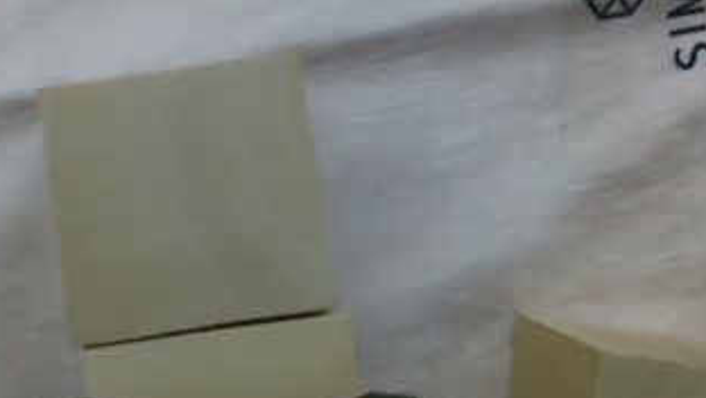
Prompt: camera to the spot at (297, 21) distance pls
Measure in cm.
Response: 28.5

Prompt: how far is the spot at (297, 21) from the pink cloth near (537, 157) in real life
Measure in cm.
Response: 7.8

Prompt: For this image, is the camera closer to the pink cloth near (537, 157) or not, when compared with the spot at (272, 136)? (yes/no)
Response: No.

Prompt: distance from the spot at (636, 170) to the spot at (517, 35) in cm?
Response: 5.2

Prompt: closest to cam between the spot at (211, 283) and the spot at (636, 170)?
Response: spot at (211, 283)

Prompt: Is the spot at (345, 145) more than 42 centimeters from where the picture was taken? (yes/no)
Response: No.

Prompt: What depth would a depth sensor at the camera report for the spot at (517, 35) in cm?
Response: 29.5

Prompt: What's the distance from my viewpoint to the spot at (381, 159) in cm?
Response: 29.1

